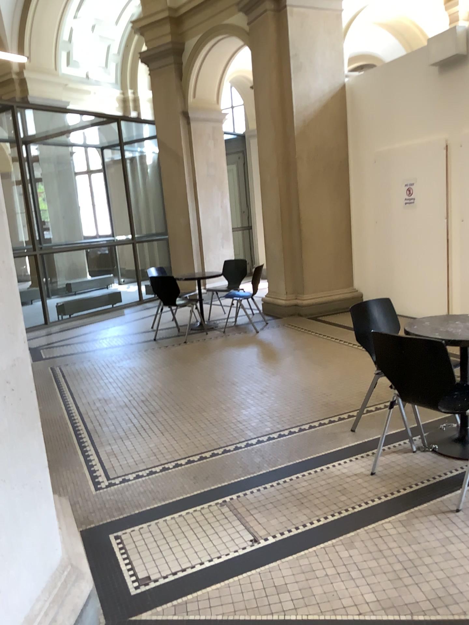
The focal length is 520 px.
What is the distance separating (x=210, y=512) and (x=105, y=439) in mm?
1243

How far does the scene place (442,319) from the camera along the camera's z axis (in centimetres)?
309

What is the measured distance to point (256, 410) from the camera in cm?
386

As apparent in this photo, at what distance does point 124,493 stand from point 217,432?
0.88m

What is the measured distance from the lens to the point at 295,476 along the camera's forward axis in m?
2.84

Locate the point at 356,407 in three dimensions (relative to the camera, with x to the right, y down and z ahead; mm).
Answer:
(875, 701, 3742)

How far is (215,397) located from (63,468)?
1394mm

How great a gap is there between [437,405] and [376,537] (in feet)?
2.26

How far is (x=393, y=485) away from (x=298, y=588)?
0.89 meters

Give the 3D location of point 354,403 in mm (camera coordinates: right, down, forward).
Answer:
(886, 688, 3867)

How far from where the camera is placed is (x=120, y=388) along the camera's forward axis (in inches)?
182

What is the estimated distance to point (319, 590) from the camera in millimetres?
1979

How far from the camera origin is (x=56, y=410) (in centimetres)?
411

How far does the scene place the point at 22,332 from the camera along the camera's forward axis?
66.0 inches

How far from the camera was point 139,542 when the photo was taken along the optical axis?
7.77 feet

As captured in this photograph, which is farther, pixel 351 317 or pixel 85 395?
pixel 85 395

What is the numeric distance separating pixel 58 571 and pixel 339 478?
1.53 meters

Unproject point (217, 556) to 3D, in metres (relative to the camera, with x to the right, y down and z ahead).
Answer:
(-0.08, 1.06, 2.22)

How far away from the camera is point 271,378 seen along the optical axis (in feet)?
14.9
